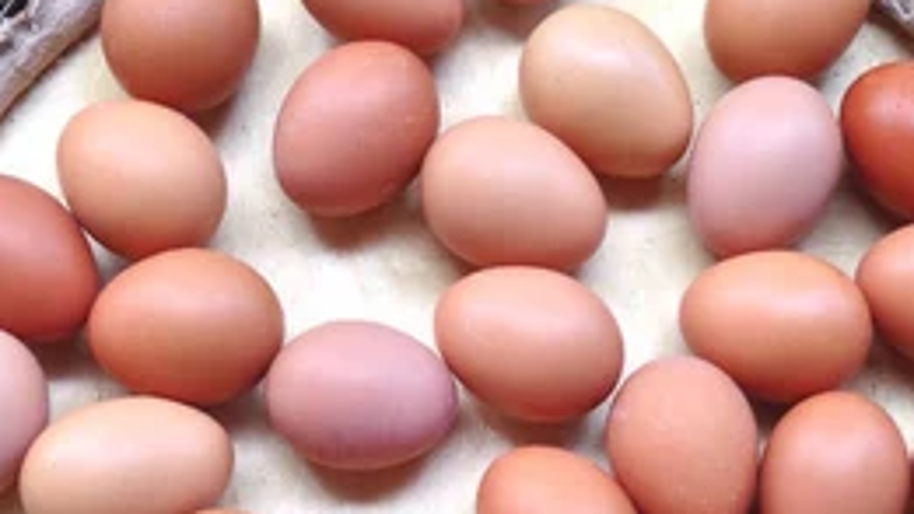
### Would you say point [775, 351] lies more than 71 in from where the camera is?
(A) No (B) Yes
A

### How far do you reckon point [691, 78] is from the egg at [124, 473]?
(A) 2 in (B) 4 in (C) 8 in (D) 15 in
C

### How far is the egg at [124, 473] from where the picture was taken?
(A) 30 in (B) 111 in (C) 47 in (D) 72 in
A

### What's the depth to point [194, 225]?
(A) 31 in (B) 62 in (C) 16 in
A

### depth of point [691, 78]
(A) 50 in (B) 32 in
B

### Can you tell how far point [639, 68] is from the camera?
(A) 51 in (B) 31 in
B

